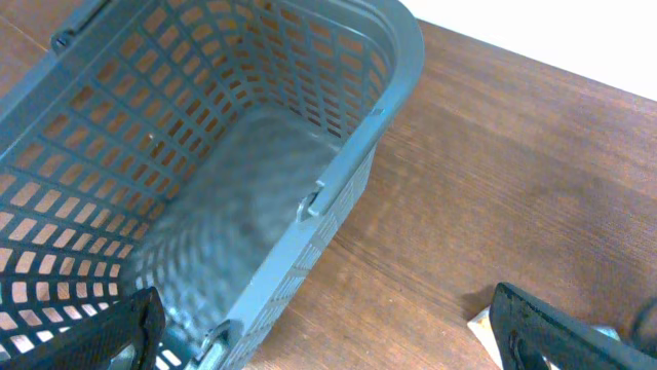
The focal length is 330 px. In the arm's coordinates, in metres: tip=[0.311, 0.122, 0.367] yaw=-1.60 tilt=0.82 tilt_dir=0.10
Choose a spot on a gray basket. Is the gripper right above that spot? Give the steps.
Gray basket: pixel (199, 113)
Spot straight below the gripper: (367, 308)
Error right in the picture ≈ -0.219 m
Error up in the picture ≈ 0.251 m
Picture right, in the arm's axes = (cos(yaw), sin(yaw)) = (cos(-1.60), sin(-1.60)) = (-0.029, -1.000)
Picture up, in the arm's axes = (-sin(yaw), cos(yaw)) = (1.000, -0.029)
Move = error right × picture right + error up × picture up = -0.219 × (-0.029, -1.000) + 0.251 × (1.000, -0.029) = (0.257, 0.212) m
New position = tip + move = (0.311, 0.122) + (0.257, 0.212) = (0.568, 0.334) m
Distance to move = √(0.257² + 0.212²) = 0.333 m
Lined up (within 0.02 m)? 0.333 ≥ 0.02, so no
